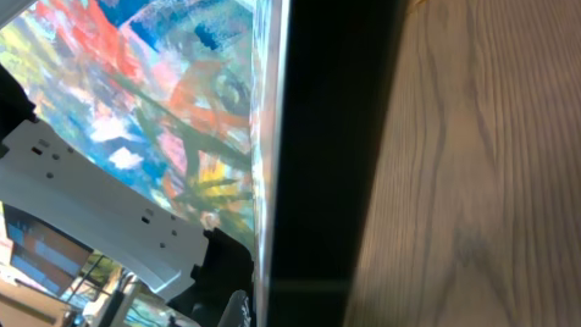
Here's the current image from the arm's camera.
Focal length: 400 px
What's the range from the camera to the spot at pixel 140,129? roughly 117.9 centimetres
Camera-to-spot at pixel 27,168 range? roughly 29.3 centimetres
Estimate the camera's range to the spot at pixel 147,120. roughly 114.3 centimetres
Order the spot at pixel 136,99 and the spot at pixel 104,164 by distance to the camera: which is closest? the spot at pixel 136,99
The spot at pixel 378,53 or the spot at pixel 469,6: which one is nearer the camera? the spot at pixel 378,53
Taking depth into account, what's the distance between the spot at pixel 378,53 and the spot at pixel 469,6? roughly 60.9 centimetres
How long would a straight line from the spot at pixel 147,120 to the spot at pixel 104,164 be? roughly 36.6 centimetres
